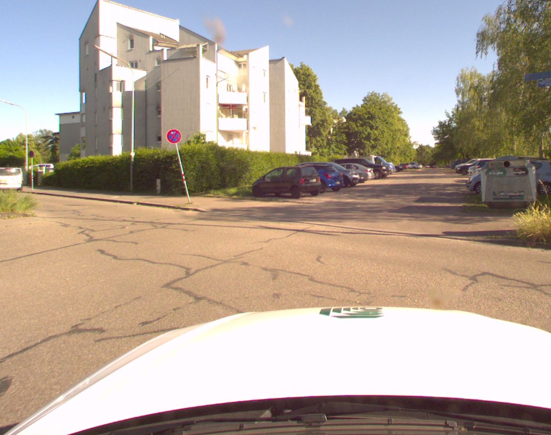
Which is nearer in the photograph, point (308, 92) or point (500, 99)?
point (500, 99)

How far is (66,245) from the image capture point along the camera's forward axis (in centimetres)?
887

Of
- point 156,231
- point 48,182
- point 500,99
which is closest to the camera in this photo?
point 156,231

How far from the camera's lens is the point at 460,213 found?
417 inches

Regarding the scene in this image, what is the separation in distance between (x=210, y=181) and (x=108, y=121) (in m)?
24.1

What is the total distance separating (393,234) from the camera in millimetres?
8726

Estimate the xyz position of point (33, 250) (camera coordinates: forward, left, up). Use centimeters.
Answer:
(858, 453, -54)

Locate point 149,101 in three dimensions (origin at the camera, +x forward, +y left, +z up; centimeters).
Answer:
(4305, 1316, 1240)

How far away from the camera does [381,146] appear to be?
7316 centimetres

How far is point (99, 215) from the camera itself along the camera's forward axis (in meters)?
14.5

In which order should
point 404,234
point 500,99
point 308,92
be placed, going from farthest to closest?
1. point 308,92
2. point 500,99
3. point 404,234

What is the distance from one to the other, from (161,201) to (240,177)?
8058 mm

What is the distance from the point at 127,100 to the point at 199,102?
9.37 metres

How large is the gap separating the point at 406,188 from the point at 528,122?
254 inches

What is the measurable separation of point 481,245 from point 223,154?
19.4 m

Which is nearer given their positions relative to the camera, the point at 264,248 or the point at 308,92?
the point at 264,248

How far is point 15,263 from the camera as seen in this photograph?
751 centimetres

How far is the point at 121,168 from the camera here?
27.4 meters

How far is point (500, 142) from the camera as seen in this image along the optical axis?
36955 mm

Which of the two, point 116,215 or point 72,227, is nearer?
point 72,227

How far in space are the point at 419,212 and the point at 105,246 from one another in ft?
27.0

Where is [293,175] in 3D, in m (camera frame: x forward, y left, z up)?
(17.46, -0.89, 1.88)

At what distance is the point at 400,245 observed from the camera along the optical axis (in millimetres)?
7401
